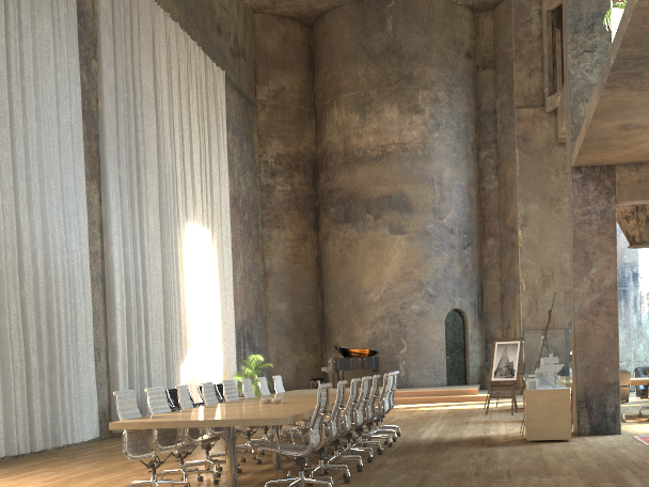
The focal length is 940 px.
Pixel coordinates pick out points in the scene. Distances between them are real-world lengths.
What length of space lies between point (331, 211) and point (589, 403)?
645 inches

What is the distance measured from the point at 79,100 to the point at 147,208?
10.2 feet

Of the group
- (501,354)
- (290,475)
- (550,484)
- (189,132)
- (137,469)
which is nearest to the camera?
(550,484)

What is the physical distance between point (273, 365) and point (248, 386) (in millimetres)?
15218

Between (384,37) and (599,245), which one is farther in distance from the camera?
(384,37)

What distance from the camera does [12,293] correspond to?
13.4 metres

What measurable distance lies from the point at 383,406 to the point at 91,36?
340 inches

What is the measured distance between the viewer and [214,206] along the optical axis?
2316 centimetres

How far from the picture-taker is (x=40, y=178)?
14.6 metres

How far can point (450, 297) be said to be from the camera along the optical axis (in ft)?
90.8

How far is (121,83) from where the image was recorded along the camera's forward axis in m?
18.1

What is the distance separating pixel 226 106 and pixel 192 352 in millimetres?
7769

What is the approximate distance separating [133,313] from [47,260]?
3415 millimetres

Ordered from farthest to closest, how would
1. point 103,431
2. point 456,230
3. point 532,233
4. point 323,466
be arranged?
point 456,230, point 532,233, point 103,431, point 323,466

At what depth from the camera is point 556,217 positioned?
20.5 m

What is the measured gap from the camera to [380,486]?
875cm

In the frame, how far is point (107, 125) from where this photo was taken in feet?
56.8

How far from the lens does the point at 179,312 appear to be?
66.1 feet

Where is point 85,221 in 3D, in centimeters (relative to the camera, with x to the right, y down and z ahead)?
(-398, -33, 1607)

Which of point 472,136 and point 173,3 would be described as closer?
point 173,3

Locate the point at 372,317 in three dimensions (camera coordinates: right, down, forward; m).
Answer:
(1.39, 2.17, 27.60)

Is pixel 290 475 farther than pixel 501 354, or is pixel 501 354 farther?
pixel 501 354

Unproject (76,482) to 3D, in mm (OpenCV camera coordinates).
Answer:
(-2740, 2605, 10114)
